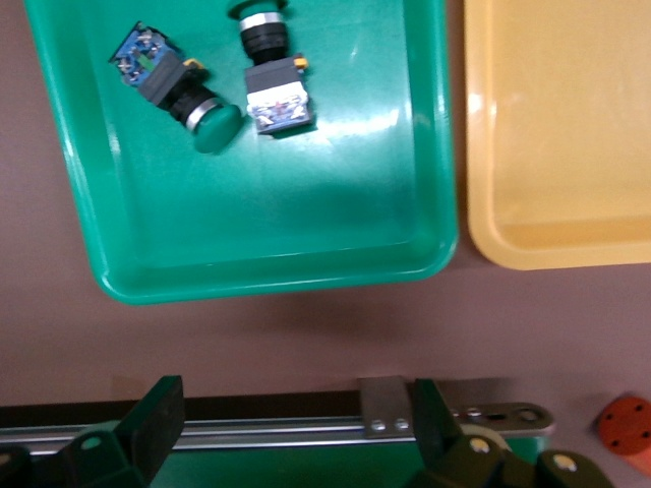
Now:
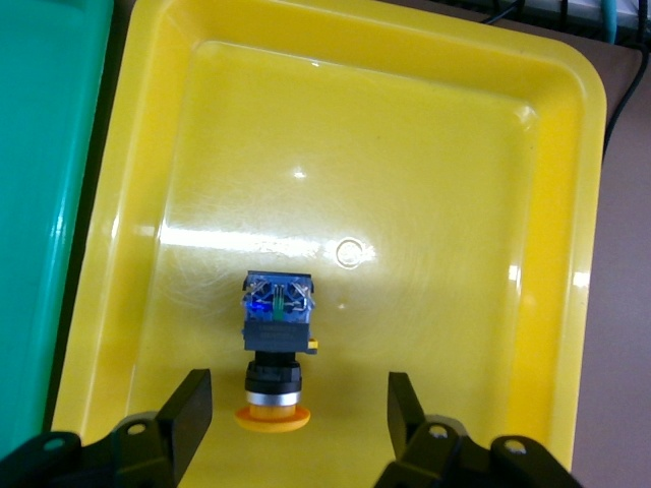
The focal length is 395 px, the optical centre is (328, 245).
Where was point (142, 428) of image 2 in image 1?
on the gripper
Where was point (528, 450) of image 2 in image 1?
on the gripper
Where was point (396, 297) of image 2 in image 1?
out of view
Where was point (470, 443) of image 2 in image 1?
on the gripper
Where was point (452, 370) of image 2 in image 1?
out of view
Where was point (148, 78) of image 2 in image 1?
out of view
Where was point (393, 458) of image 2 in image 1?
on the gripper
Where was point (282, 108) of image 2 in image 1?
out of view
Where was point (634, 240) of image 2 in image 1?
out of view
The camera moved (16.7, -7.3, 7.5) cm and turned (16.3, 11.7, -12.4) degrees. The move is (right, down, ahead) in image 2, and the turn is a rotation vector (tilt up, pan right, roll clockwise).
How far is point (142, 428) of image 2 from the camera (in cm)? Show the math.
Match in image 1: it moves with the camera, so can't triangulate
Depth by eye ≈ 11.1 cm
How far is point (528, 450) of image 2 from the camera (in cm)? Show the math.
Match in image 1: it moves with the camera, so can't triangulate
Depth by eye ≈ 10.0 cm
